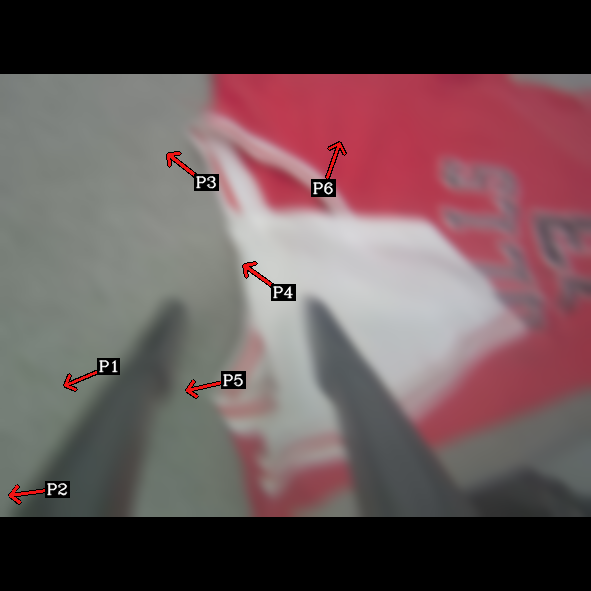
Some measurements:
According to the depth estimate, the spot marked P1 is 12 centimetres from the camera.
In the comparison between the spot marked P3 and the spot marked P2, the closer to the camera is the spot marked P2.
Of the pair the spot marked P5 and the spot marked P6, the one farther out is the spot marked P6.
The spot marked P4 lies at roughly 14 centimetres from the camera.
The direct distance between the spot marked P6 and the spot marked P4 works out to 11 centimetres.
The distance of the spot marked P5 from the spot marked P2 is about 8 centimetres.
